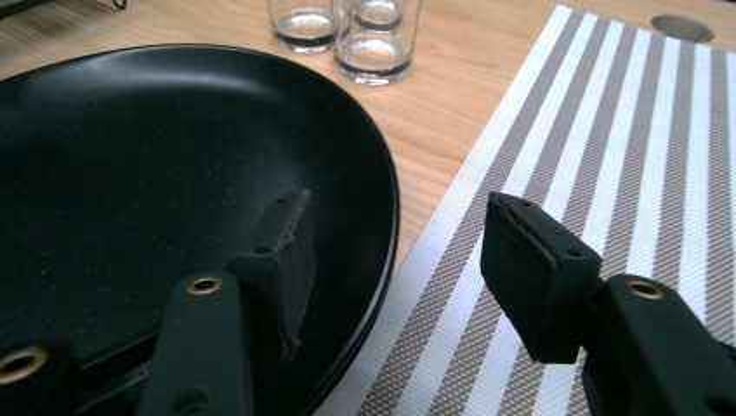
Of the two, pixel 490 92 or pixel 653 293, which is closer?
pixel 653 293

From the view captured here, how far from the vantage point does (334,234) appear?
0.158 metres

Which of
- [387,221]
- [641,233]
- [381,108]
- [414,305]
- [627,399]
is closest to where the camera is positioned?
[627,399]

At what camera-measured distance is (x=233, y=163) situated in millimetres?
190

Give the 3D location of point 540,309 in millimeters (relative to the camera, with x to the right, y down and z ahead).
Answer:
(36, 21, 77)

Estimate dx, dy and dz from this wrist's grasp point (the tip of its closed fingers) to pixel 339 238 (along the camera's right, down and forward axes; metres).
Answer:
(-0.020, 0.006, 0.041)

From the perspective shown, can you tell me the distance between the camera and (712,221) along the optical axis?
20.1cm

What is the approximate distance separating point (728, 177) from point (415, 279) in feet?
0.667

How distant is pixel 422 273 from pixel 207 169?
117mm

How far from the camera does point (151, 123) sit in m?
0.199

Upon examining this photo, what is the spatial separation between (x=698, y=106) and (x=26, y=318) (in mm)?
388

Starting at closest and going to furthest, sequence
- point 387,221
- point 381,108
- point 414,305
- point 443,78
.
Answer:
point 387,221 < point 414,305 < point 381,108 < point 443,78

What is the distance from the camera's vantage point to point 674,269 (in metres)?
0.181

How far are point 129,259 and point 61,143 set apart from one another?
83 mm

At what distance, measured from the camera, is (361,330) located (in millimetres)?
94

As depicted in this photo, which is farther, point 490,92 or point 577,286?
point 490,92

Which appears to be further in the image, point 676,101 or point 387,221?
point 676,101

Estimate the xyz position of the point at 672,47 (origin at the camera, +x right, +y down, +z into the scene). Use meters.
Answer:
(0.253, -0.133, 0.309)

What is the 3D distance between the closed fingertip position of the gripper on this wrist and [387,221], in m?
0.021

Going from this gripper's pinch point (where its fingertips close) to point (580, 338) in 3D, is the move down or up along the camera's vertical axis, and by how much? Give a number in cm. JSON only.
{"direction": "down", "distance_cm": 1.9}

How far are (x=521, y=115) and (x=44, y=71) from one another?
26.9 cm

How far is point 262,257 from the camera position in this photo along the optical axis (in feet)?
0.224

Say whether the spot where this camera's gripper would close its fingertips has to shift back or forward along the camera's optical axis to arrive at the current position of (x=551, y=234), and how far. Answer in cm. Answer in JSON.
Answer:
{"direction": "back", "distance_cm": 3.4}

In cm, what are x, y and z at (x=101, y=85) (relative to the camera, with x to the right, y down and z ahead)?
(-13.9, -6.4, 19.6)

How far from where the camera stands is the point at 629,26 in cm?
32.8

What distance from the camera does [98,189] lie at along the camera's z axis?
177 millimetres

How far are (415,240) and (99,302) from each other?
13.2 cm
